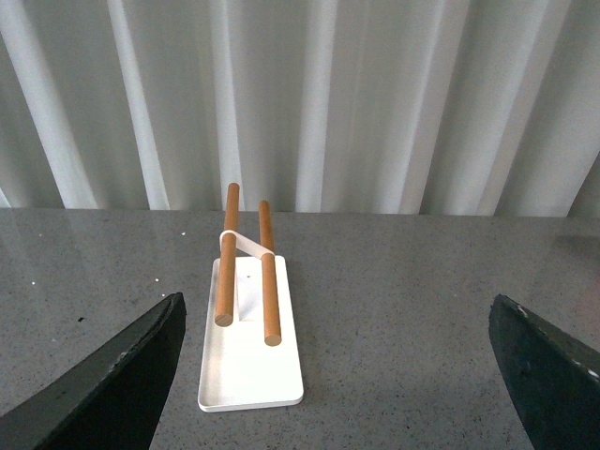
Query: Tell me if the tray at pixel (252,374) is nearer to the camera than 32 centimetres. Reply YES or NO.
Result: NO
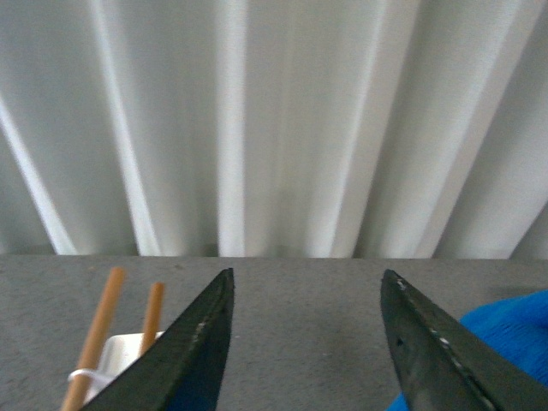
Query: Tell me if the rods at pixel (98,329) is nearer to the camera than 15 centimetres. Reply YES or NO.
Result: NO
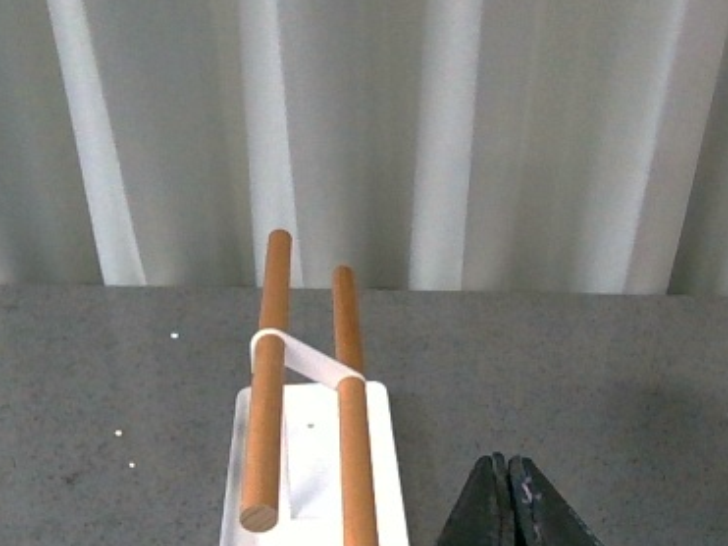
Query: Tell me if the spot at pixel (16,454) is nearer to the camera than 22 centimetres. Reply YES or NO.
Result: NO
